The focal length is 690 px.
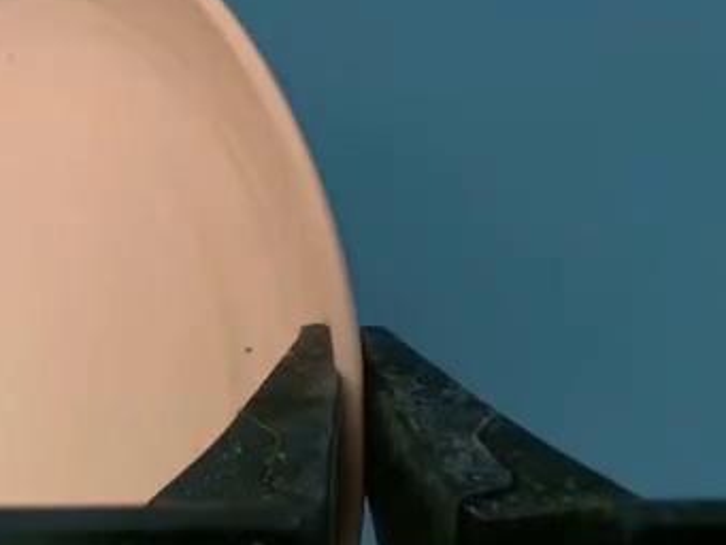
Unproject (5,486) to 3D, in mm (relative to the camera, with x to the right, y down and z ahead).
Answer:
(-81, 49, 151)

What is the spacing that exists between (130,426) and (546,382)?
145 millimetres

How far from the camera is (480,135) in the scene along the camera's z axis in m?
0.239

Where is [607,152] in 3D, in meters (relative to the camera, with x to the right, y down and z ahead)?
(0.081, -0.040, 0.237)

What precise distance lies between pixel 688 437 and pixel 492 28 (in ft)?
0.491

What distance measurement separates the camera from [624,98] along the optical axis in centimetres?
23.6

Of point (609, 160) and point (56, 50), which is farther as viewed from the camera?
point (609, 160)

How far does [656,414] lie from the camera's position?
0.235 meters

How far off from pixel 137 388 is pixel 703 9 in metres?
0.216

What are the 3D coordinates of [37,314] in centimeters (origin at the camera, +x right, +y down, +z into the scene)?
(-7.3, 0.9, 14.8)

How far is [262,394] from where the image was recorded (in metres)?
0.078

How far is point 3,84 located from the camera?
5.62 inches

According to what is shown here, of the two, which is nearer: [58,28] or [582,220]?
[58,28]

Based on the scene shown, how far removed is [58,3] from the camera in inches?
5.22

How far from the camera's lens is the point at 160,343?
137 millimetres

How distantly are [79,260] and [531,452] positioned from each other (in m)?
0.109

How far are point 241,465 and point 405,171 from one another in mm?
188

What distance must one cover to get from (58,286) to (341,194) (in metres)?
0.117

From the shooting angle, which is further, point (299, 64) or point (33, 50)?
point (299, 64)

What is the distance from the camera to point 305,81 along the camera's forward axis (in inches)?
9.56

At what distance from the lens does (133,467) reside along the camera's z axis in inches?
5.51
